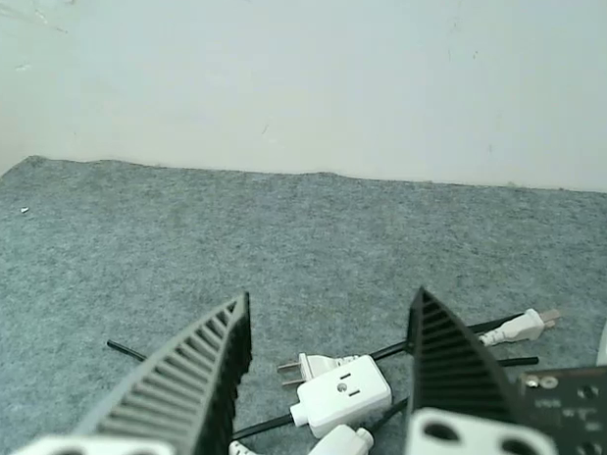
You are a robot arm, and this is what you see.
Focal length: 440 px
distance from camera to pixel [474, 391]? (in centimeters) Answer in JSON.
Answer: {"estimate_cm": 8.6}
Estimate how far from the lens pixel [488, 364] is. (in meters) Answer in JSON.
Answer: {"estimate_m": 0.091}
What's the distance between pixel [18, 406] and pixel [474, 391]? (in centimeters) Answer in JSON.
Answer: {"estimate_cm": 29.7}
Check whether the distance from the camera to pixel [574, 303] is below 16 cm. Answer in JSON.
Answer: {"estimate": false}
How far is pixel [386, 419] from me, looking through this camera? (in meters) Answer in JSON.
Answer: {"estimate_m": 0.254}
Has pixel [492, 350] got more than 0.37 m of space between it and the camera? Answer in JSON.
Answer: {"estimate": false}
